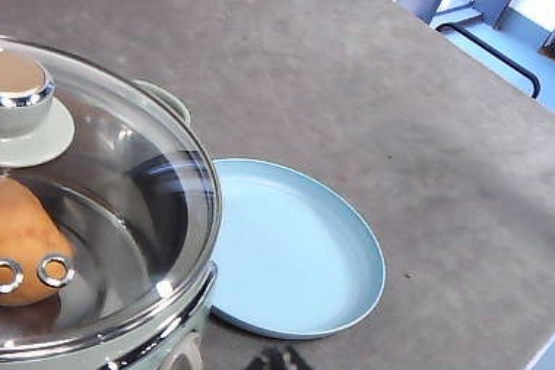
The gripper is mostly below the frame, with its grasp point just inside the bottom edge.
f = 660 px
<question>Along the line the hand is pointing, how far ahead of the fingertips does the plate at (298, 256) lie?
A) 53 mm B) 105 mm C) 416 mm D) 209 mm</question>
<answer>C</answer>
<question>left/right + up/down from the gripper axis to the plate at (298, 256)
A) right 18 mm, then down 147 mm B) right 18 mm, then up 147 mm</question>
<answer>A</answer>
